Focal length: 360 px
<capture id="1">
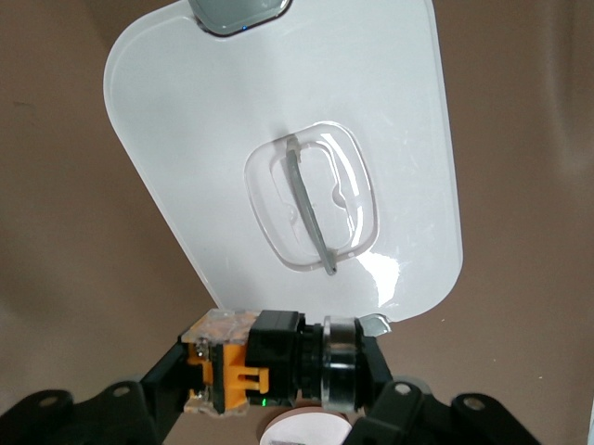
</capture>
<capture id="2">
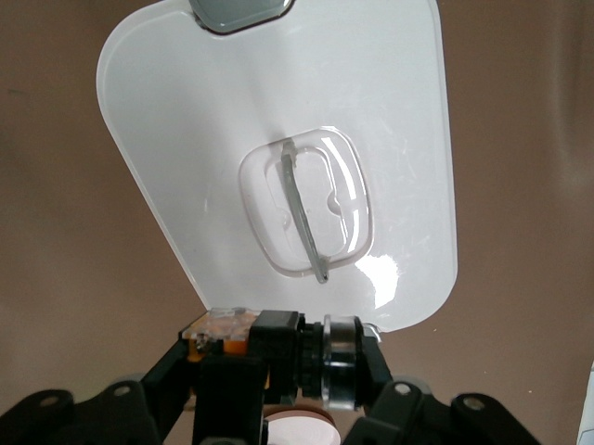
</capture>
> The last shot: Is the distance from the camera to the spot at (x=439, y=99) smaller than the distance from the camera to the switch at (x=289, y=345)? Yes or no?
No
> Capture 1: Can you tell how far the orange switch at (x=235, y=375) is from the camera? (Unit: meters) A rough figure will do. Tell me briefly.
Approximately 0.13 m.
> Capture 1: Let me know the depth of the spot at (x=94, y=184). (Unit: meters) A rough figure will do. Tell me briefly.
Maybe 0.42 m.
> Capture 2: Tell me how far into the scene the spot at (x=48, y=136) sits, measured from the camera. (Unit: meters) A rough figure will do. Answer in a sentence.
Its depth is about 0.39 m.
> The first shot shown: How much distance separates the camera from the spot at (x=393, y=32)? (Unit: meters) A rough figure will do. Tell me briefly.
Close to 0.24 m.
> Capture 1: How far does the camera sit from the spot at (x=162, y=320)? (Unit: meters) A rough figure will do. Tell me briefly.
About 0.53 m from the camera.
